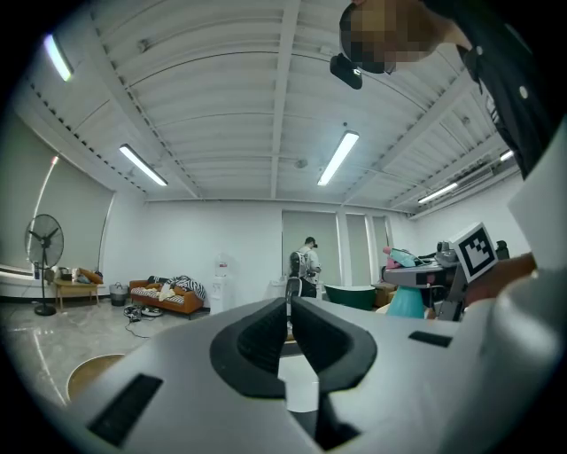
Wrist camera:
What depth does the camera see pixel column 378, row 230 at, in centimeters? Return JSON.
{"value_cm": 353.3}
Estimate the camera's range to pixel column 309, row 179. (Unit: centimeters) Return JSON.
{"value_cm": 267.7}
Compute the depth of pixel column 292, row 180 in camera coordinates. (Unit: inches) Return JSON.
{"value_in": 107.5}
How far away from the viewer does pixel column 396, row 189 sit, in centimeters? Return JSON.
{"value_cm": 275.2}
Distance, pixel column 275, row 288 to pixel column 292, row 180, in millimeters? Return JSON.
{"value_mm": 2227}
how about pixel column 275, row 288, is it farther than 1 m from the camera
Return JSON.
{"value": true}
